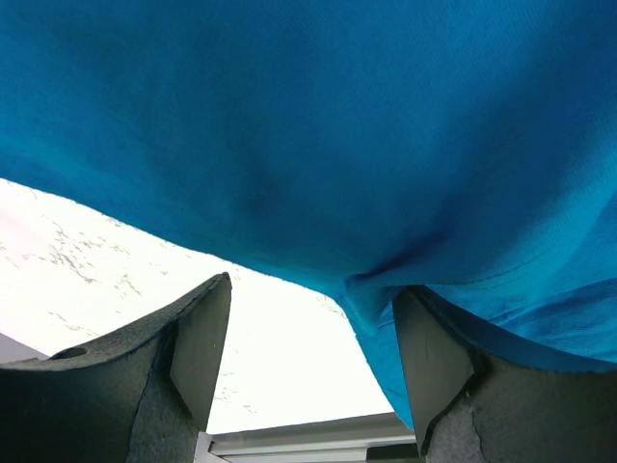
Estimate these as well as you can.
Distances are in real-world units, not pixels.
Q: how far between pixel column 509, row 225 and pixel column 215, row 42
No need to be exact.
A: 9 centimetres
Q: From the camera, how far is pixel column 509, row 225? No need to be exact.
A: 10 centimetres
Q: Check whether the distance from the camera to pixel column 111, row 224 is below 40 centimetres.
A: yes
